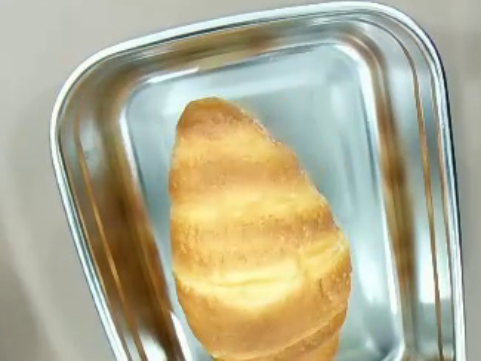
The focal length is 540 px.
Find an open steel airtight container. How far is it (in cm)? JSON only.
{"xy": [438, 204], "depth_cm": 18.7}
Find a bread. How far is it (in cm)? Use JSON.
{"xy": [258, 252], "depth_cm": 18.5}
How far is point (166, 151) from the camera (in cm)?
21.3
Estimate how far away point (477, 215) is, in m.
0.247
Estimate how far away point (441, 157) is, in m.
0.175
